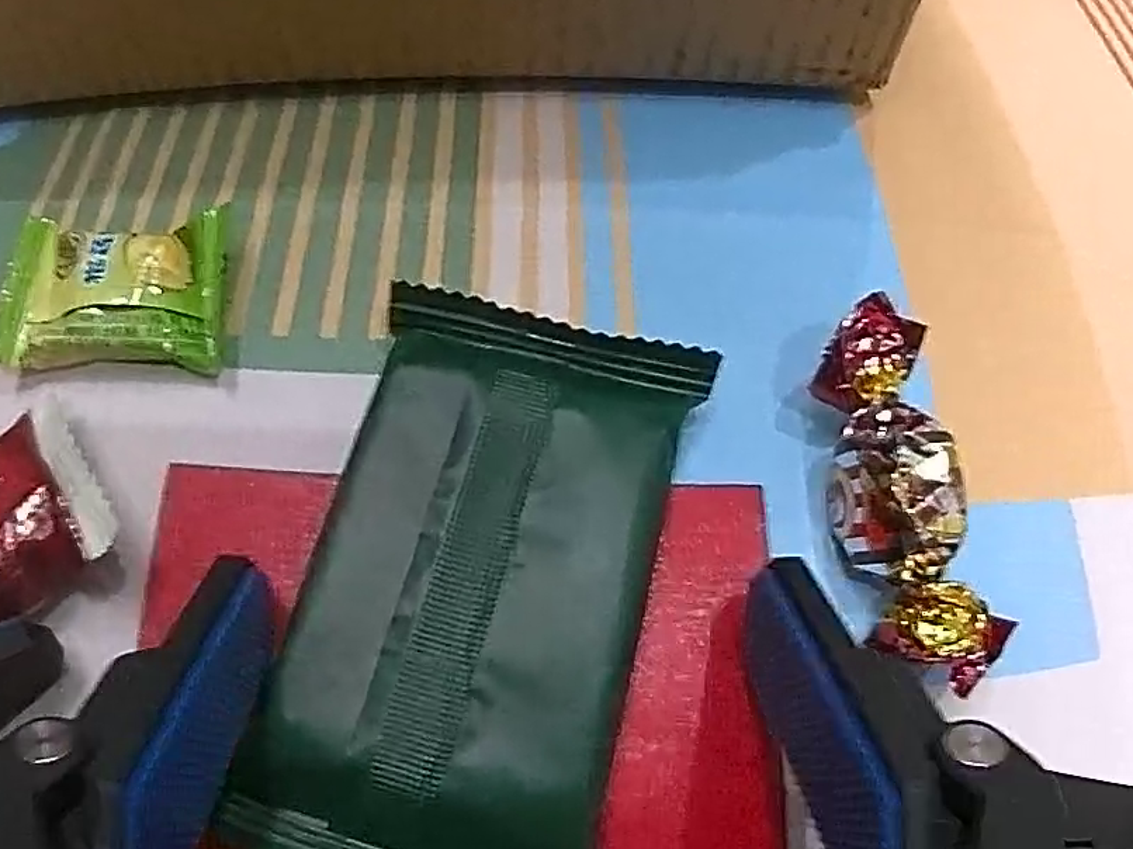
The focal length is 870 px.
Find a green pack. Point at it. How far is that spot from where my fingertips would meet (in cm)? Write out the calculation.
Where the fingertips would meet: at (517, 573), depth ≈ 12.9 cm
Green pack: at (481, 600), depth ≈ 11.4 cm
Ahead = object depth - fingertip depth = 11.4 - 12.9 = -1.5 cm
Right of the fingertips ≈ -0.5 cm
Down from the fingertips ≈ 0.0 cm
Total distance = √(ahead² + right² + down²) = √((-1.5)² + (-0.5)² + 0.0²) = 1.6 cm
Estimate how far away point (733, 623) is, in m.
0.12
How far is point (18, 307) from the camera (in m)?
0.14
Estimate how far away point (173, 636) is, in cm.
9.4
